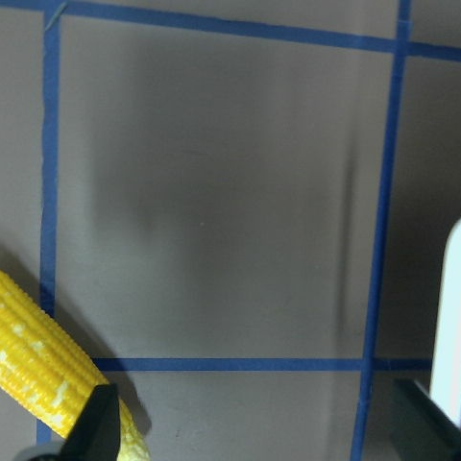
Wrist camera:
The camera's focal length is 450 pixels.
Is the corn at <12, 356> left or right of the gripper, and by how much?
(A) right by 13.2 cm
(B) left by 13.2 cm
B
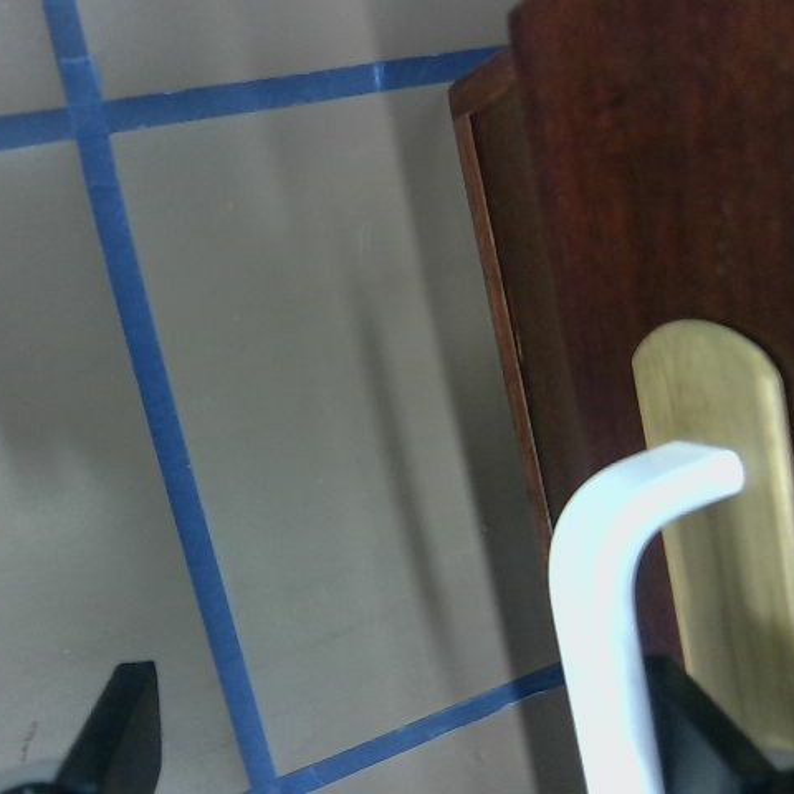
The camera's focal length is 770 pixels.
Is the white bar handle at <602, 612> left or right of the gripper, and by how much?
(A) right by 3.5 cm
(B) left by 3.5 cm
A
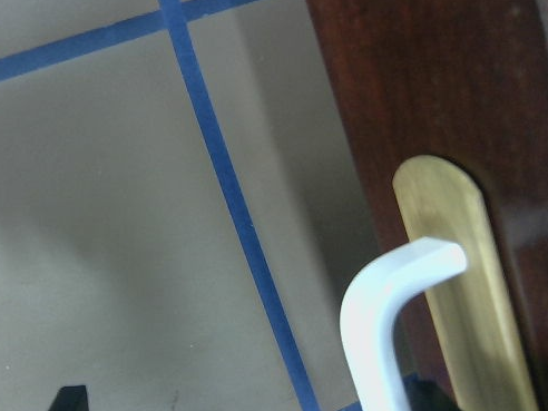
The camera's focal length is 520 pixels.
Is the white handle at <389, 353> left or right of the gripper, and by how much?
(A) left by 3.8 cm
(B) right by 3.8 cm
B
